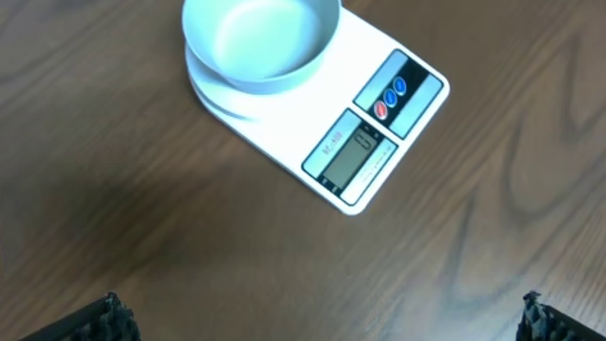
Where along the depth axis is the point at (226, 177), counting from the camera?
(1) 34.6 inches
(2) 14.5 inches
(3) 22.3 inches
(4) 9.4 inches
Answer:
2
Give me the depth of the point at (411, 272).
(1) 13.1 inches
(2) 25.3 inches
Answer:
1
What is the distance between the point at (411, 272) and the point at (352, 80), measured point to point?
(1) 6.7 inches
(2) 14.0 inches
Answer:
1
